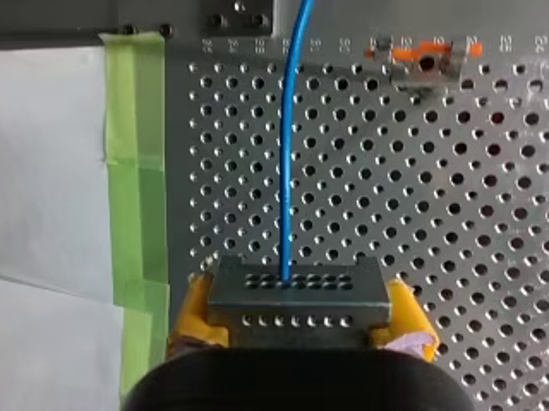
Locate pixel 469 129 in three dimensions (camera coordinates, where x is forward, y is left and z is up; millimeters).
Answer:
(330, -125, 49)

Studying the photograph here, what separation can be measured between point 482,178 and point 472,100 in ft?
0.167

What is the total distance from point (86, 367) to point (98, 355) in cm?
2.0

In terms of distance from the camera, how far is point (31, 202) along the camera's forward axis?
44.9 centimetres

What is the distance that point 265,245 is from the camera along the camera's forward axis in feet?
1.264

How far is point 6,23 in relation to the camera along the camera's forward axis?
0.436 m

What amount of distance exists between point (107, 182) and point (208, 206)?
0.292ft

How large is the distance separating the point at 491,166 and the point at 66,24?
13.24 inches

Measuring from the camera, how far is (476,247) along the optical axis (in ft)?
1.113

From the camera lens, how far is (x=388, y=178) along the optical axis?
0.350 m

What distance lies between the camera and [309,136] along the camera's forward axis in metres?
0.363

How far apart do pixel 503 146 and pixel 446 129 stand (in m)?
0.037

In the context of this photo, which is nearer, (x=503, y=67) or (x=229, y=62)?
(x=503, y=67)

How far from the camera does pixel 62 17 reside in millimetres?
418

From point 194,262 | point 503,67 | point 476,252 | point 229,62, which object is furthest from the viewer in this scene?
point 194,262

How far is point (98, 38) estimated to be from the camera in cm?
40.5

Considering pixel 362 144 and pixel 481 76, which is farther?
pixel 362 144

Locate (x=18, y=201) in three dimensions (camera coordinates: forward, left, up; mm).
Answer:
(454, 220, 3)

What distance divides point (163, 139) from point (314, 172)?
0.120 meters

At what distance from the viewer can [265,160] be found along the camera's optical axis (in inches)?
14.76

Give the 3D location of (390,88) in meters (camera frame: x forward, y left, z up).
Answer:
(0.341, -0.076, 0.077)

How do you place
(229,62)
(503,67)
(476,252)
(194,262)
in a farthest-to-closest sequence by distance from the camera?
1. (194,262)
2. (229,62)
3. (476,252)
4. (503,67)

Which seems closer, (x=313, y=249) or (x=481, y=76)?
(x=481, y=76)
